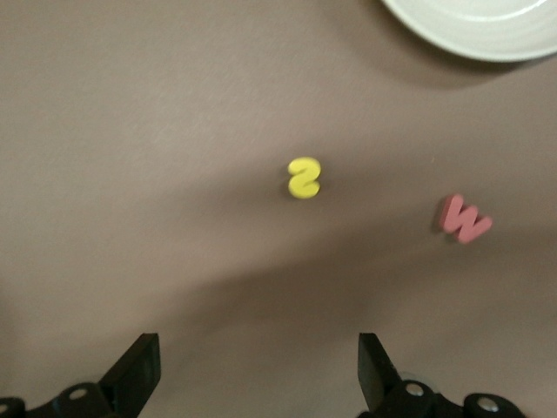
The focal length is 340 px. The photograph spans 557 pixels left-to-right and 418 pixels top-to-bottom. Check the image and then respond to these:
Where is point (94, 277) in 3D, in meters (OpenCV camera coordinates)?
(-0.126, 0.044, 0.227)

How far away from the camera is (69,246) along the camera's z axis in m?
0.221

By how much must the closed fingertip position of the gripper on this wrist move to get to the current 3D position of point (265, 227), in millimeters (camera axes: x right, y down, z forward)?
(0, -52, 63)

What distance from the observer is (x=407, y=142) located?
22.2 centimetres

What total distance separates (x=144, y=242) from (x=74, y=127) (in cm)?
8.3

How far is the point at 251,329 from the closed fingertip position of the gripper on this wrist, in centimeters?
8.1

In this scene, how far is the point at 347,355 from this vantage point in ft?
0.821

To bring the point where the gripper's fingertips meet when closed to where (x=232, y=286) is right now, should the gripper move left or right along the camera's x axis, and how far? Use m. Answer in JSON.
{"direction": "left", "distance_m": 0.023}

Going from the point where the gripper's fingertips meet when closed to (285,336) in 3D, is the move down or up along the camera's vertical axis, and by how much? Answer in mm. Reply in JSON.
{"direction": "down", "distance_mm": 27}

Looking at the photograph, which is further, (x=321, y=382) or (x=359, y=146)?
(x=321, y=382)

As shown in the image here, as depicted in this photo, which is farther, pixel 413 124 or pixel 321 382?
pixel 321 382

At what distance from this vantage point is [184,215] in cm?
22.2

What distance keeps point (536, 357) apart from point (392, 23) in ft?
0.886

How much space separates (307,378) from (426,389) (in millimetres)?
166

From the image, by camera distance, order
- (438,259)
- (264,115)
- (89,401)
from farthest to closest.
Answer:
(438,259) → (264,115) → (89,401)

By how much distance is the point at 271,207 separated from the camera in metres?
0.225

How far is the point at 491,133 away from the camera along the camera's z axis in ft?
0.738

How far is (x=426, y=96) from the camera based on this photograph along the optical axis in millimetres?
217

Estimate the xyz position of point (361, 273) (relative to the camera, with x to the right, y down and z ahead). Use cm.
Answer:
(5.7, 4.2, 23.8)

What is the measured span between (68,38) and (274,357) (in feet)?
0.808

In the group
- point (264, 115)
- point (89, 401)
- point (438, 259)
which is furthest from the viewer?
point (438, 259)

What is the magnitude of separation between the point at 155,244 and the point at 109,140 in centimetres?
7.2

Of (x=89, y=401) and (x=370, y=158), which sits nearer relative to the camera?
(x=89, y=401)

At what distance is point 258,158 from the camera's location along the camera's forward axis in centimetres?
21.8

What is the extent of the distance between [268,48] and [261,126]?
0.155 ft

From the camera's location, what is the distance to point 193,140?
21.4cm

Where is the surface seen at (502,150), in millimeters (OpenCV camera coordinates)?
(151, -43, 227)
